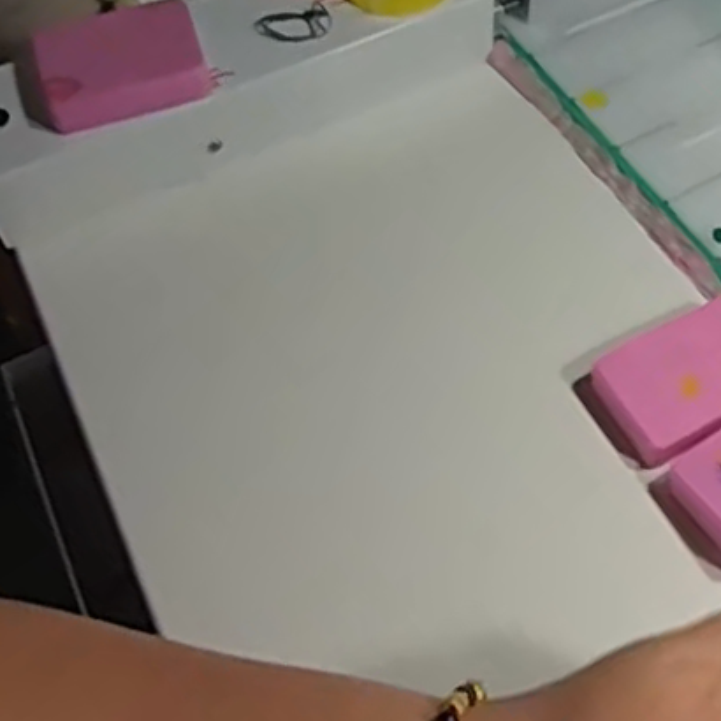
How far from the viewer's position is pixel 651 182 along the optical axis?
1.511 ft

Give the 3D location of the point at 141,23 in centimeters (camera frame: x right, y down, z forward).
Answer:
(-9.8, -15.1, 45.9)

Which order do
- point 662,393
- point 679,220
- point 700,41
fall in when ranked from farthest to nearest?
point 700,41 → point 679,220 → point 662,393

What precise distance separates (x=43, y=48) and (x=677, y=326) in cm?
30.2

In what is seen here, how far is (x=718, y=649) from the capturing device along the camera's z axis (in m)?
0.261

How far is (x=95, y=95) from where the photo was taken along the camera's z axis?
0.448m

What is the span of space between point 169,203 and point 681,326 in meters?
0.243

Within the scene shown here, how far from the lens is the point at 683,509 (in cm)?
37.8

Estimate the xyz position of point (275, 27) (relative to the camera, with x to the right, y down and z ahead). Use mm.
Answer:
(-41, -158, 480)

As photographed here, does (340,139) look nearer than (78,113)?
No

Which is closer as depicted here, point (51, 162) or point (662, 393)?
point (662, 393)

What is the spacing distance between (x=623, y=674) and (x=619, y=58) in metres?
0.337

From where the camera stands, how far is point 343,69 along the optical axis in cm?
48.8

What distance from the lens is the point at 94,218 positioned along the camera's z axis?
48.2 centimetres

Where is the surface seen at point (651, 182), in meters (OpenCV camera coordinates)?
(0.133, -0.082, 0.460)

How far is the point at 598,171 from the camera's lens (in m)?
0.476

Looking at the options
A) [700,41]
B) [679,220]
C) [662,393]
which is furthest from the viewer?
[700,41]

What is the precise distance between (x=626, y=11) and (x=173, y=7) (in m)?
0.234

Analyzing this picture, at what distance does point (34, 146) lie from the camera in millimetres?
456

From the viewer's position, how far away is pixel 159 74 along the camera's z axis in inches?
17.65

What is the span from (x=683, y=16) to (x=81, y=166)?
0.307m

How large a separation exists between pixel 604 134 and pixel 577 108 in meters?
0.022

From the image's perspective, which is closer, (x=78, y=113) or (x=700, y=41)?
(x=78, y=113)
